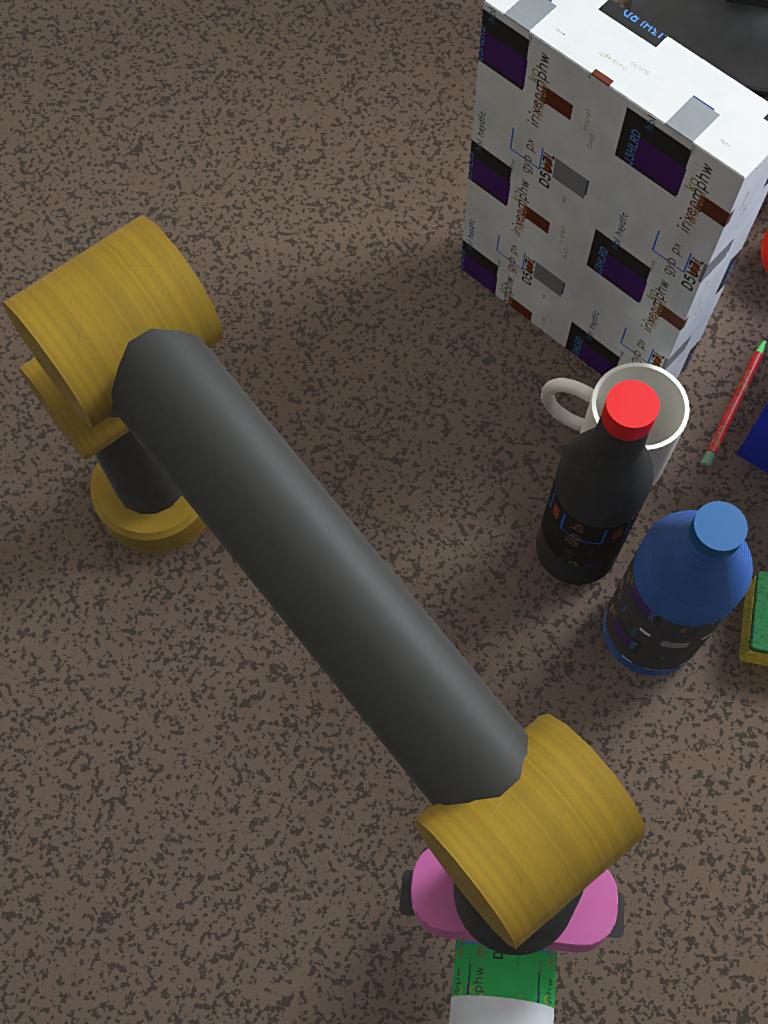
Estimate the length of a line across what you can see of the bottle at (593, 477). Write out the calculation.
Real size ≈ 5.8 cm
Opposite edges: (560, 461), (644, 502)
Size in the image = √((644 − 560)² + (502 − 461)²) = 93 px
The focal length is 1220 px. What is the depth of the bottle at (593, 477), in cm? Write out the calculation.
Distance = focal length × real size / size in the image = 1220 × 5.8 / 93 = 76.1 cm
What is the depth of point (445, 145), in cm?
103.7
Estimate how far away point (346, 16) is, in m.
1.091
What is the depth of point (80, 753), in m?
0.848
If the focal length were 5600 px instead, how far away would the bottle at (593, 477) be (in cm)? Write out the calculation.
Distance = focal length × real size / size in the image = 5600 × 5.8 / 93 = 349.2 cm
